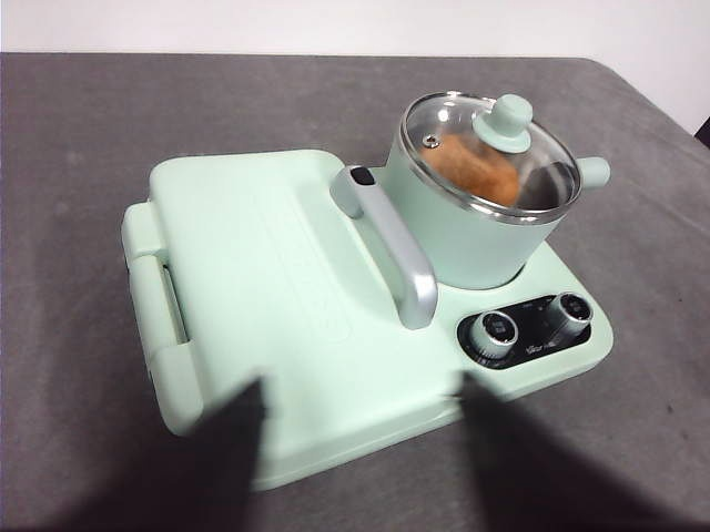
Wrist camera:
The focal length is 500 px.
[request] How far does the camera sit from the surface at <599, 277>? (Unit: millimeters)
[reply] Somewhere near 577 millimeters.
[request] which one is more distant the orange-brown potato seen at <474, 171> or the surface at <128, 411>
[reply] I think the orange-brown potato seen at <474, 171>.
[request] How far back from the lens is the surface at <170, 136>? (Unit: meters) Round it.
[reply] 0.55 meters, roughly.
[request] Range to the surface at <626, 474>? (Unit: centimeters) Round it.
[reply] Close to 42 centimeters.
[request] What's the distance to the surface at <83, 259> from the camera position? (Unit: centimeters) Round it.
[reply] The depth is 42 centimeters.
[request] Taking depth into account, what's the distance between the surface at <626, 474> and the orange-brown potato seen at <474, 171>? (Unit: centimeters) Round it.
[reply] Roughly 28 centimeters.
